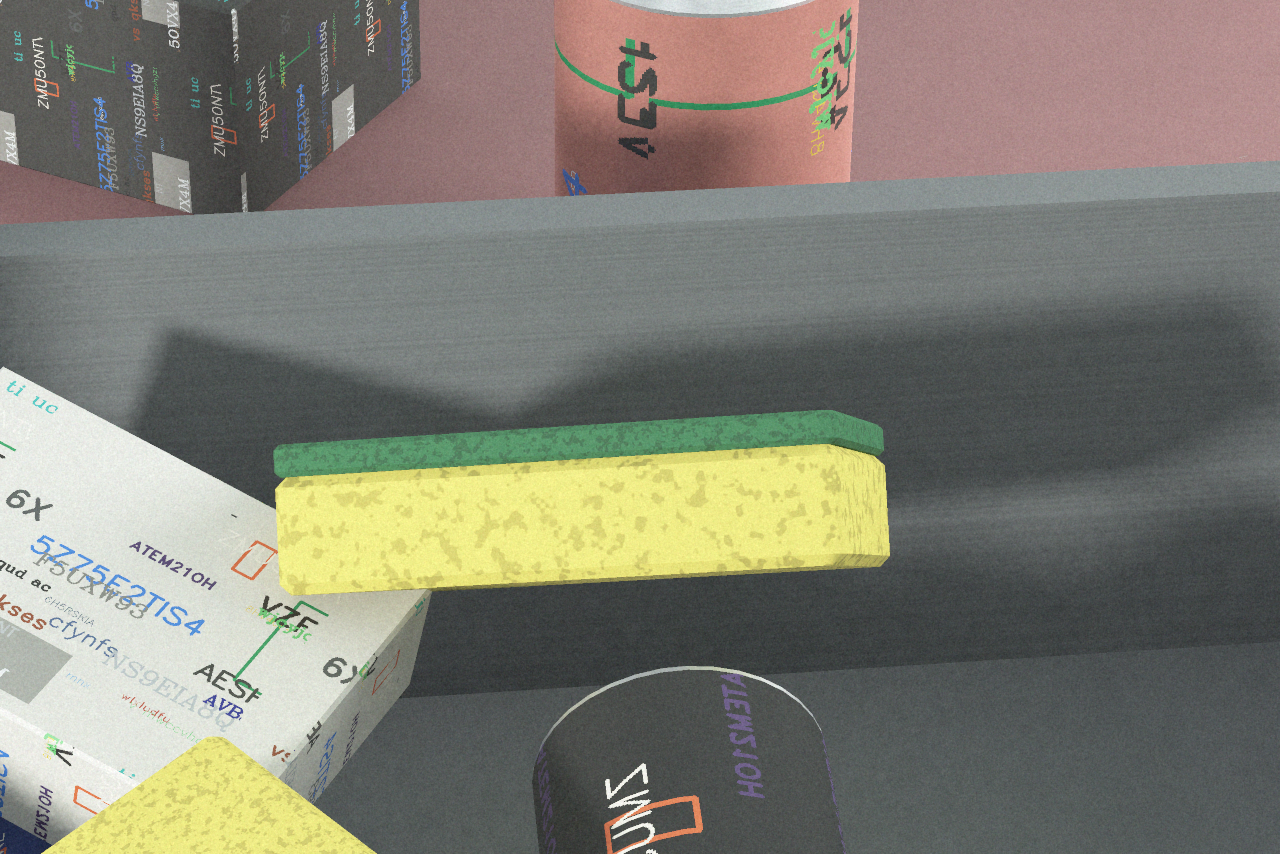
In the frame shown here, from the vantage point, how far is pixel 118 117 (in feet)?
3.178

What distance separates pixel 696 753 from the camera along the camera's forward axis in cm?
61.6

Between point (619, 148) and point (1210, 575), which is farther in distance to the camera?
point (619, 148)

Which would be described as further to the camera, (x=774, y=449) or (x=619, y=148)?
(x=619, y=148)

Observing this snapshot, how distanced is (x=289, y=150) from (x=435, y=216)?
0.251m

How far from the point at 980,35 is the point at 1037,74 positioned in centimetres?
2.8

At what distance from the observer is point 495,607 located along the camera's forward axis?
0.784 meters

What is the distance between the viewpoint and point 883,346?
759 millimetres

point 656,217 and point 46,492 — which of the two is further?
point 656,217

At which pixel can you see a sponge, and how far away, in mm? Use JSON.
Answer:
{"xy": [582, 504], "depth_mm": 648}

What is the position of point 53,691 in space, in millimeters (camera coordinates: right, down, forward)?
(-103, 47, 638)

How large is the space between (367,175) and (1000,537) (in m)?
0.271

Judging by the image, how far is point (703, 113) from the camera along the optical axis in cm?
85.9

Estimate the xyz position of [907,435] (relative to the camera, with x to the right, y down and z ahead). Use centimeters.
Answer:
(5.7, 0.2, 77.2)

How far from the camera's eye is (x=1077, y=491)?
78.5 cm

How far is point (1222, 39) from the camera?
3.502 feet

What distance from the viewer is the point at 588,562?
647mm
